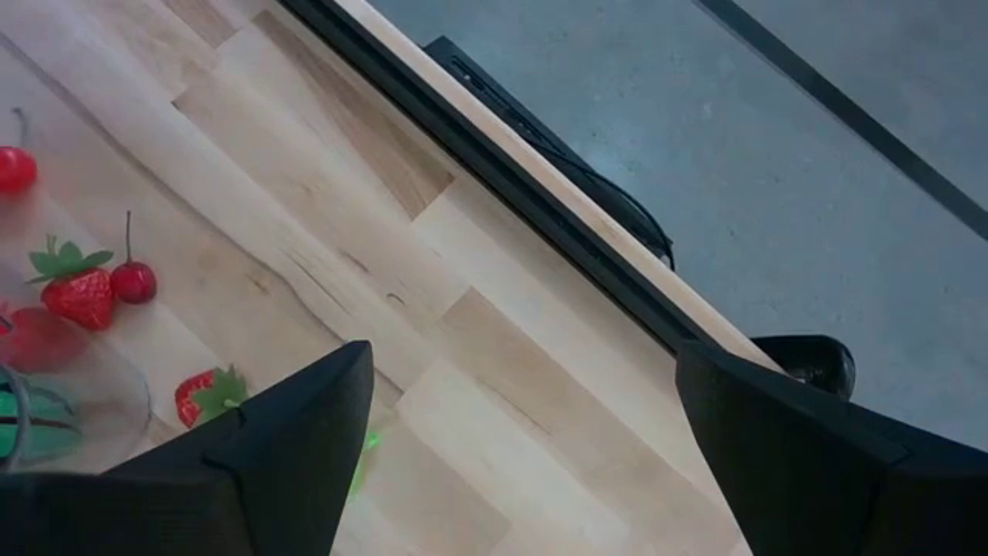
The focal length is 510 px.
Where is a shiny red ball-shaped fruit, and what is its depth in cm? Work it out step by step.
Pixel: (131, 278)
Endpoints: (134, 261), (134, 303)
Apparent span = 303 − 261 = 42 px
Actual span ≈ 2.3 cm
Distance from the camera = focal length × actual span ÷ apparent span = 510 × 2.3 ÷ 42 = 27.9 cm
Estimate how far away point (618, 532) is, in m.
0.29
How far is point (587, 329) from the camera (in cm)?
31.3
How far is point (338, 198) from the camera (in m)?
0.31
